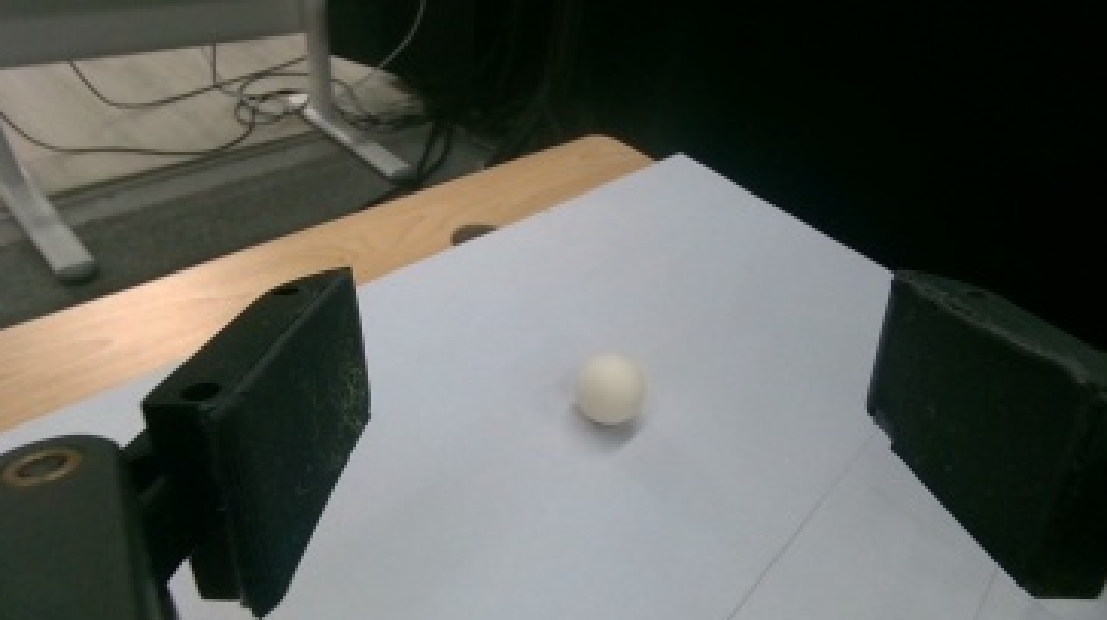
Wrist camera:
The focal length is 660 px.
| the ball near (612, 390) width across | 3.7 cm |
| sensor-to-ball near (612, 390) distance | 36.0 cm |
